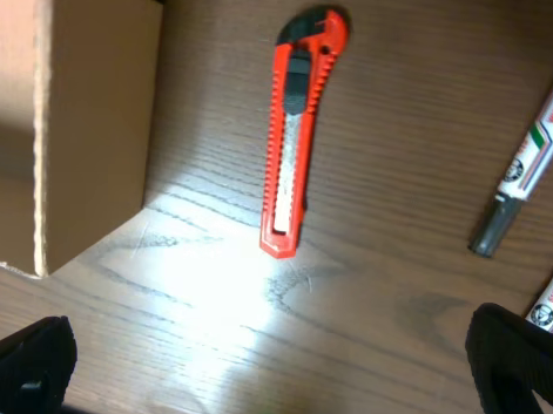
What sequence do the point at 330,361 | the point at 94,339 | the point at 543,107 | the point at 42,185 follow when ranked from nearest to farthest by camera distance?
the point at 42,185 → the point at 543,107 → the point at 330,361 → the point at 94,339

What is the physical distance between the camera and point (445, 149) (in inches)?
8.90

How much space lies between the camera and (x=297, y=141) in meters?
0.227

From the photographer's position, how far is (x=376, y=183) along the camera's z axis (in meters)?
0.237

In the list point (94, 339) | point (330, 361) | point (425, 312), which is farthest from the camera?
point (94, 339)

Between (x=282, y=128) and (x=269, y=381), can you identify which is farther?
(x=269, y=381)

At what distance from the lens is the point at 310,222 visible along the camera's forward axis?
249 millimetres

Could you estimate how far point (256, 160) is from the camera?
242 mm

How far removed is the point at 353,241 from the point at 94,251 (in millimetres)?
189

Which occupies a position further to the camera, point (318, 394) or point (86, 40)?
point (318, 394)

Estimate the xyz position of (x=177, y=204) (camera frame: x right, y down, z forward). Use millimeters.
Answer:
(-68, -2, 257)

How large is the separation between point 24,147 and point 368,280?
256 millimetres

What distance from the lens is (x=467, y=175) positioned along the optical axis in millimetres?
229

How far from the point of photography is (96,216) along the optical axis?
7.91 inches

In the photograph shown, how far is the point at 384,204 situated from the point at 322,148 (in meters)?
0.052

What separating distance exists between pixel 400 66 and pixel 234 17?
0.099 m

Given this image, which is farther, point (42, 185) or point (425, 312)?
point (425, 312)

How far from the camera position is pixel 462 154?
226 mm

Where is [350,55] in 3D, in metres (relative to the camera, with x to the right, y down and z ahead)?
(0.042, -0.086, 0.217)

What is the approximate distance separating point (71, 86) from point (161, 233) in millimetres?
133

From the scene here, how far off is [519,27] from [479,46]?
20mm

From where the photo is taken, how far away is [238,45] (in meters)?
0.222

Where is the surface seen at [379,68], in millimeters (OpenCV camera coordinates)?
(58, -78, 217)
